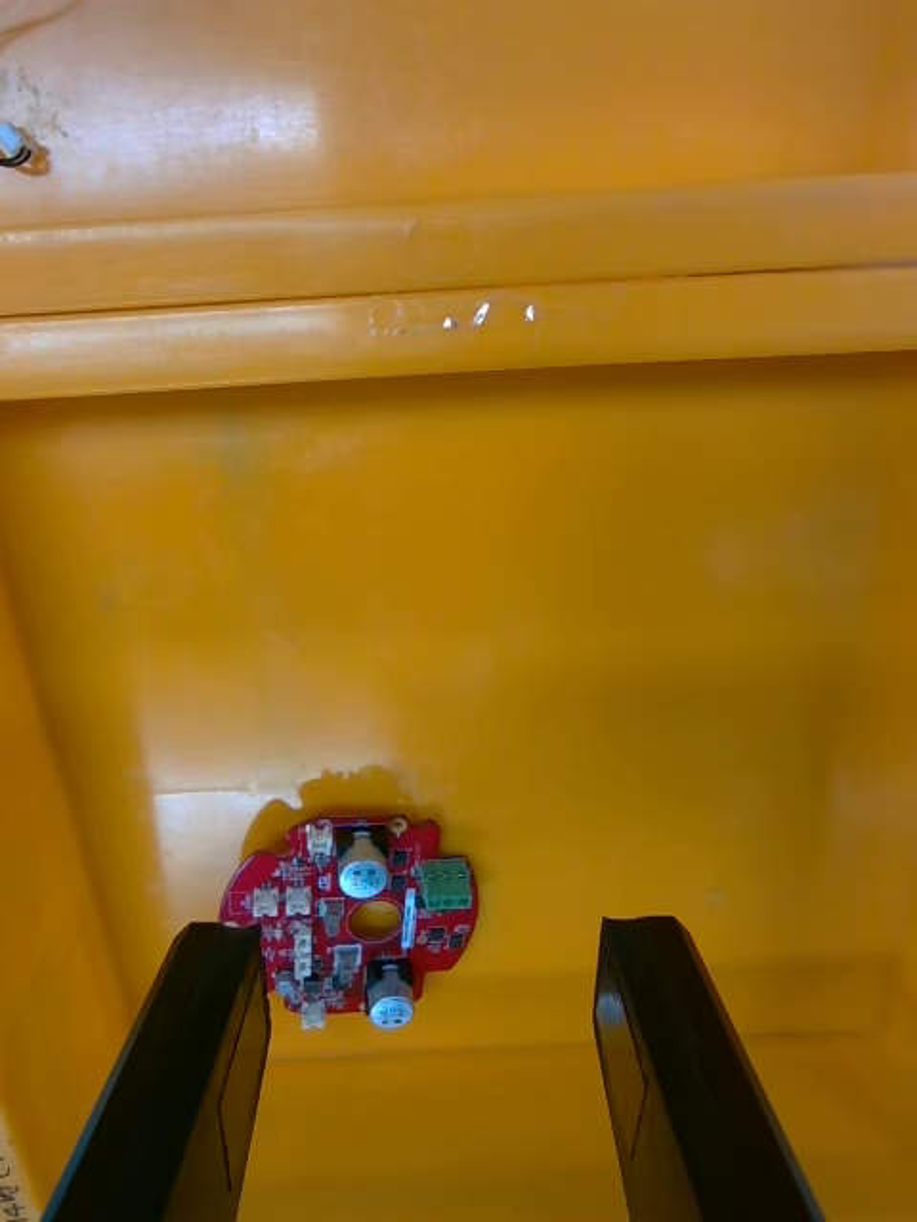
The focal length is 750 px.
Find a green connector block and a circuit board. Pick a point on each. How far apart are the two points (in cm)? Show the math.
Green connector block: pixel (449, 884), depth ≈ 25.9 cm
Circuit board: pixel (316, 940), depth ≈ 26.2 cm
Offset across the image ≈ 5.1 cm
Depth offset = 26.2 - 25.9 = 0.3 cm
Total distance = √(offset across the image² + depth offset²) = √(5.1² + 0.3²) = 5.1 cm
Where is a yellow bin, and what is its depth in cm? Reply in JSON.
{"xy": [640, 545], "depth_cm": 22.3}
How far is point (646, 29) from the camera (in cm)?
17.7
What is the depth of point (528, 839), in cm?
26.2
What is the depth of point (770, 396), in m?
0.207
